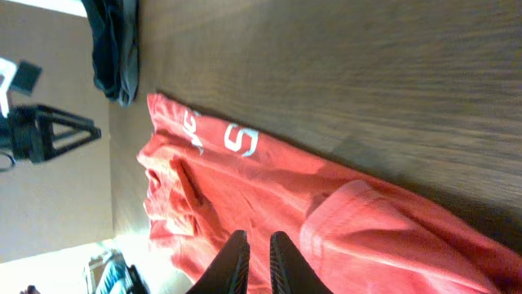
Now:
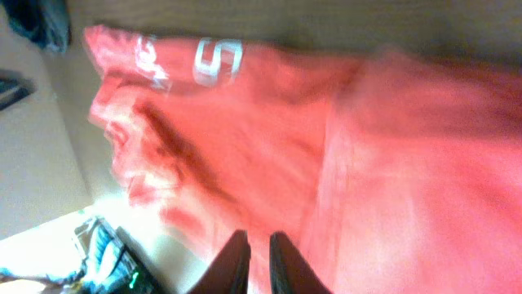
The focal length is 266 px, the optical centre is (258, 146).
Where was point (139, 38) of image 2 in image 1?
[186, 111]
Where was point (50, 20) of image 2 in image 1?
[124, 82]
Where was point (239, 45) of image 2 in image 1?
[256, 134]
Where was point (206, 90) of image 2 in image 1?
[228, 161]
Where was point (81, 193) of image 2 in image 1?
[107, 226]
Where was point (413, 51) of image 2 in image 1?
[369, 166]
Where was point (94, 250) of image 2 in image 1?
[102, 286]
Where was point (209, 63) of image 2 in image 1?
[233, 142]
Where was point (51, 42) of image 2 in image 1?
[120, 99]
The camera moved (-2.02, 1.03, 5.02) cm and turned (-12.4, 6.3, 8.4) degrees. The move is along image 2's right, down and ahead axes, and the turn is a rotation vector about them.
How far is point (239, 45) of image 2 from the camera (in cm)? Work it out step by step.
Same point in image 1: (256, 134)
Lens distortion: small
With the camera's turn undone = (256, 134) rotated by (12.4, -6.3, -8.4) degrees = (220, 77)
Shift in y = 77 - 45 = 32 px
Pixels from centre = 77 - 146 = -69 px
Depth = (focal length * move down - pixels from centre * move ahead) / shift = (266 * 1.03 - (-69) * 5.02) / 32 = (273.98 - (-346.38)) / 32 = 620.36 / 32 = 19.4 cm
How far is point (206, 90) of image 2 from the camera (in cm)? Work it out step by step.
Same point in image 1: (228, 161)
Lens distortion: small
With the camera's turn undone = (228, 161) rotated by (12.4, -6.3, -8.4) degrees = (196, 110)
Shift in y = 110 - 90 = 20 px
Pixels from centre = 110 - 146 = -36 px
Depth = (focal length * move down - pixels from centre * move ahead) / shift = (266 * 1.03 - (-36) * 5.02) / 20 = (273.98 - (-180.72)) / 20 = 454.7 / 20 = 22.7 cm
